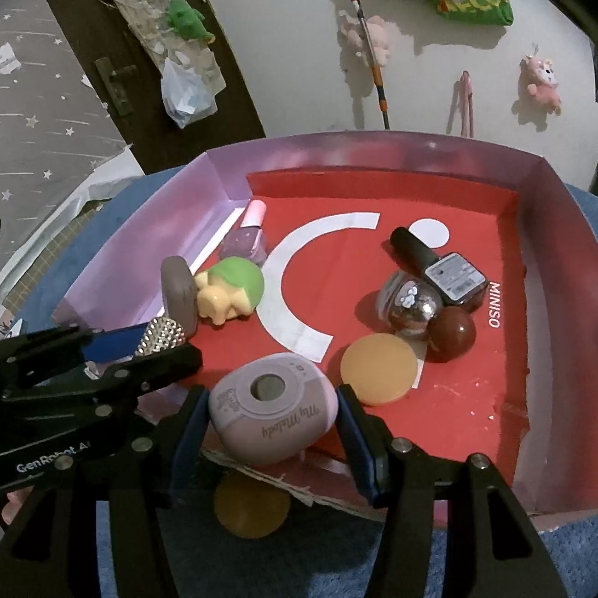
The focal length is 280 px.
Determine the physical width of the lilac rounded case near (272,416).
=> About 0.048 meters
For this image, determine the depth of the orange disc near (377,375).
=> About 0.124 meters
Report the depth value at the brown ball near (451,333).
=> About 0.117 meters
